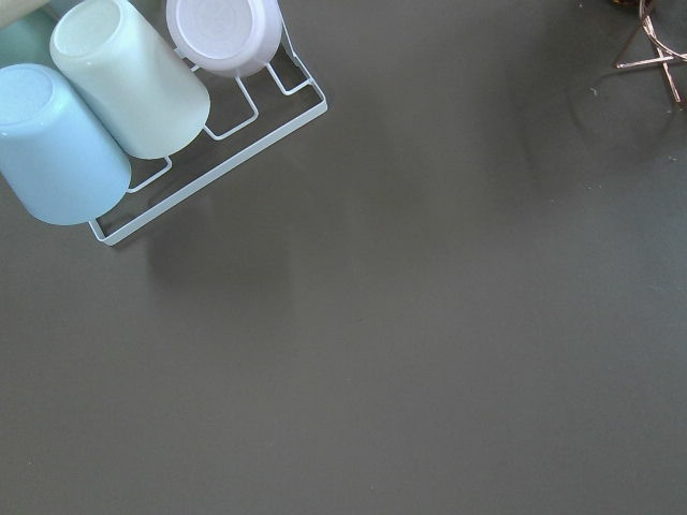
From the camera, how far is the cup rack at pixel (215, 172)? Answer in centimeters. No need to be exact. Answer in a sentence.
The cup rack at pixel (215, 172) is at a depth of 43 centimeters.
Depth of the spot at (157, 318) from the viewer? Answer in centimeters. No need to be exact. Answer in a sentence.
Seen from the camera, the spot at (157, 318) lies at a depth of 41 centimeters.
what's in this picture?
a plain grey surface with some pastel cups upside down on a wire rack in the top left, and part of a coppery wire object in the top right corner.
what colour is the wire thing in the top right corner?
copper or rose gold
